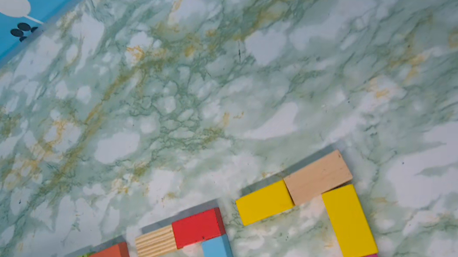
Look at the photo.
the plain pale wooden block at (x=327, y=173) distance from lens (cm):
28.0
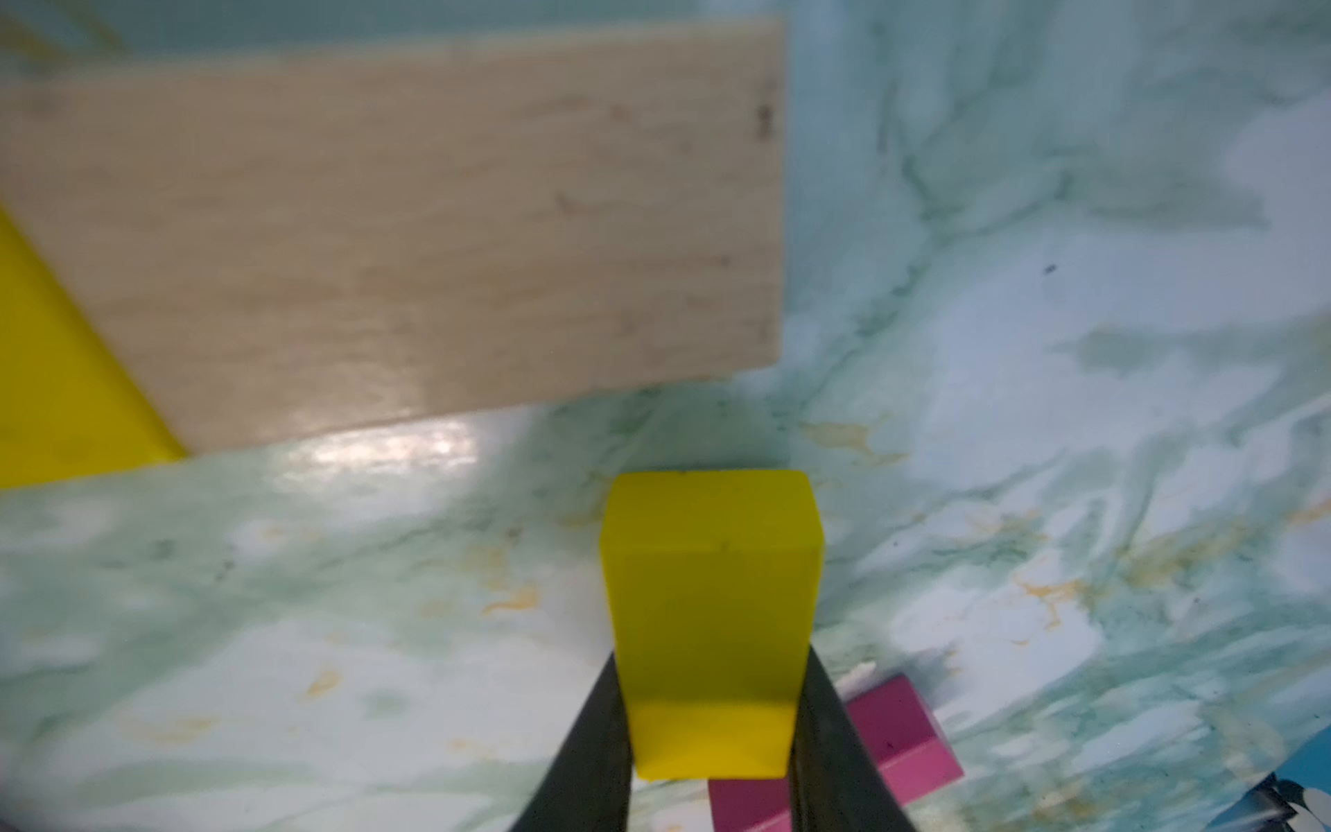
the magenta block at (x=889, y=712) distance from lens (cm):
11.5
